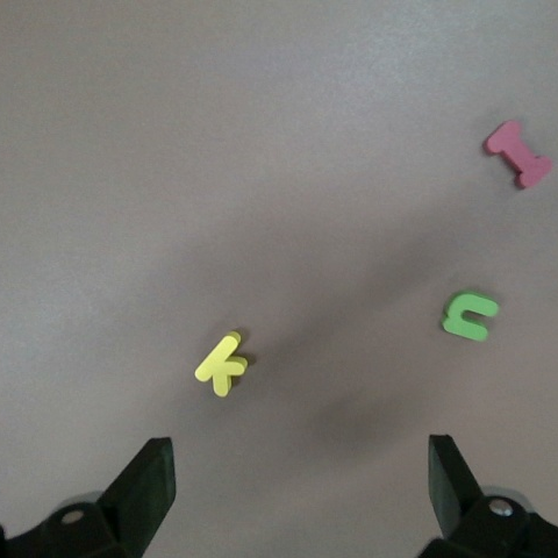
Query: Teleop check — nudging the hand 18 centimetres forward, would it still be short of the loose green letter at (458, 310)? Yes or no?
Result: No.
Query: displacement to the pink letter at (519, 155), fingertip origin, gripper axes
Give it in cm.
Result: It's 10.1 centimetres to the right, 11.3 centimetres up and 6.2 centimetres forward.
Query: how far till the fingertips are even with the yellow letter at (221, 364)
Give it in cm.
Result: 8.5 centimetres or so.
Query: Verify: TCP axis passes within 3 centimetres of the yellow letter at (221, 364). Yes or no?
Result: No.
Query: What would it take, sideways and vertically, for the arm to point at the loose green letter at (458, 310) in cm?
Result: It needs 7.8 centimetres to the right and 3.6 centimetres up.
